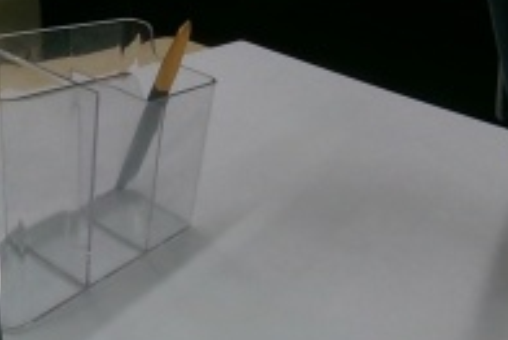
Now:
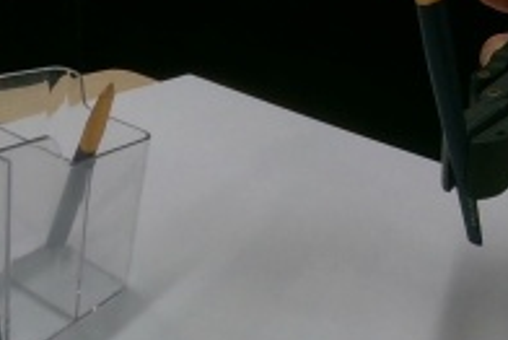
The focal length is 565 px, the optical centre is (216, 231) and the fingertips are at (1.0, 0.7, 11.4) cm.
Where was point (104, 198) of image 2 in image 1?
[173, 140]
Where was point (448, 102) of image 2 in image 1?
[506, 29]
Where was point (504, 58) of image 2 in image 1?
out of view
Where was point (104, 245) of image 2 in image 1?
[169, 189]
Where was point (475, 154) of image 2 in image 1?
out of view
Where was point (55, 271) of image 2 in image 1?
[126, 210]
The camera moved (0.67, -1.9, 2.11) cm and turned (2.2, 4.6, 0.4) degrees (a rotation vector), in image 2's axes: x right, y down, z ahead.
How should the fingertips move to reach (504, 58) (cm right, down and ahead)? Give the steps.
Same point in image 1: out of view, so can't triangulate
Depth ≈ 25.1 cm
Right of the camera = (x − centre x) × depth ÷ focal length = (504 − 216) × 25.1 ÷ 565 = 12.8 cm
Down from the camera = (y − centre y) × depth ÷ focal length = (58 − 231) × 25.1 ÷ 565 = -7.7 cm
Offset = (right, down, depth) − fingertips = (12.8, -7.7, 25.1) − (1.0, 0.7, 11.4) = (11.8, -8.4, 13.7) cm
Between the fingers? no
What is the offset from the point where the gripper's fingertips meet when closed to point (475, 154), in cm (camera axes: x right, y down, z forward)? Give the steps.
Same point in image 1: out of view, so can't triangulate
Depth ≈ 19.1 cm
Right of the camera = (x − centre x) × depth ÷ focal length = (475 − 216) × 19.1 ÷ 565 = 8.8 cm
Down from the camera = (y − centre y) × depth ÷ focal length = (154 − 231) × 19.1 ÷ 565 = -2.6 cm
Offset = (right, down, depth) − fingertips = (8.8, -2.6, 19.1) − (1.0, 0.7, 11.4) = (7.8, -3.3, 7.7) cm
Between the fingers? no
